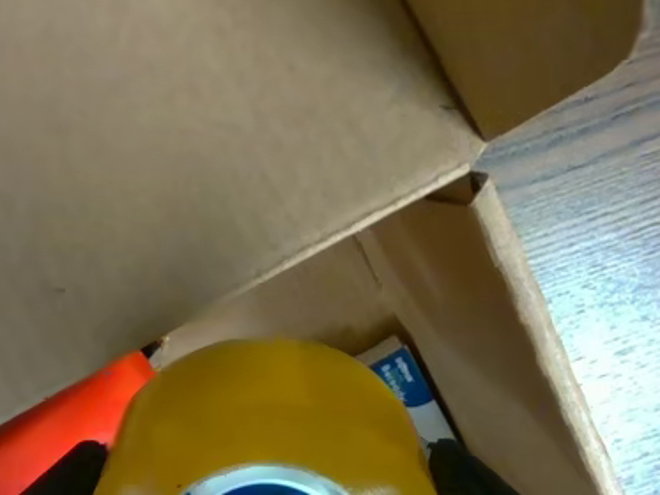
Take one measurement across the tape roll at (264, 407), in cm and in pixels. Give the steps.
True size ≈ 4.3 cm
Edges: (107, 462), (425, 462)
Size in pixels = 425 − 107 = 318 px
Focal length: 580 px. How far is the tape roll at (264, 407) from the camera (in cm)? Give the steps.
Distance from the camera = focal length × true size ÷ size in pixels = 580 × 4.3 ÷ 318 = 7.8 cm
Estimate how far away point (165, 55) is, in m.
0.083
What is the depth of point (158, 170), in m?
0.083
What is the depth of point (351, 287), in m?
0.191
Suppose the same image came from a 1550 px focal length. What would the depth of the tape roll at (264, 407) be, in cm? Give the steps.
Distance from the camera = focal length × true size ÷ size in pixels = 1550 × 4.3 ÷ 318 = 21.0 cm
